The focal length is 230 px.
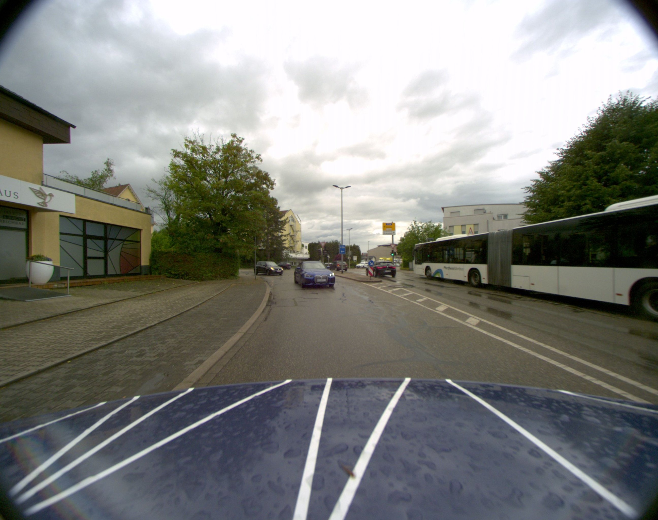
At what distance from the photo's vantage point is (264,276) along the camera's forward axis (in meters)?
22.6

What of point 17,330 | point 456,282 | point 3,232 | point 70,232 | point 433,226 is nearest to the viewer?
point 17,330

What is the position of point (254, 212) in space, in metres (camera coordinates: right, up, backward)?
(-5.24, 3.42, -15.91)

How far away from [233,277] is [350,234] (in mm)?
37347

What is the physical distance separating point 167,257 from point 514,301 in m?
18.2

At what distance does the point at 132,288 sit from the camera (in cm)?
1093

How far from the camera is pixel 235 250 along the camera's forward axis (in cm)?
1732

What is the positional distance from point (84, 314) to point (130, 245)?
8.84 metres

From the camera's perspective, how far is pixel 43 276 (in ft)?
28.6

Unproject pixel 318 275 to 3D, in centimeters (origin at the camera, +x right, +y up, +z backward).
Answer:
(-61, -66, -1233)

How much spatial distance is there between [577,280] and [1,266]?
1939 cm

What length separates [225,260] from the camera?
15965 millimetres

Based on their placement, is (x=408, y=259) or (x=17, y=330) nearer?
(x=17, y=330)

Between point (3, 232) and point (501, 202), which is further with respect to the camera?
point (501, 202)

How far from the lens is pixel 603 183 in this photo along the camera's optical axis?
10.8m

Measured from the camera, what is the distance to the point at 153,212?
832 inches

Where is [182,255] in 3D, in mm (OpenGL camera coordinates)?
(-9367, 464, -14603)

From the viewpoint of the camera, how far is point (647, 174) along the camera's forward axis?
9.91m

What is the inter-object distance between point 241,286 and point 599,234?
16.7 m

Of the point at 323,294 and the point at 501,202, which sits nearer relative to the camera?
the point at 323,294

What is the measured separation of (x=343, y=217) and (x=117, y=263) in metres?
17.5

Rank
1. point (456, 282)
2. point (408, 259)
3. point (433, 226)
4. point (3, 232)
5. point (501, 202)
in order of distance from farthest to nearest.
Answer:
point (501, 202)
point (408, 259)
point (433, 226)
point (456, 282)
point (3, 232)

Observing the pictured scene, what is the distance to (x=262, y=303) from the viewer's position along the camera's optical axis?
903cm
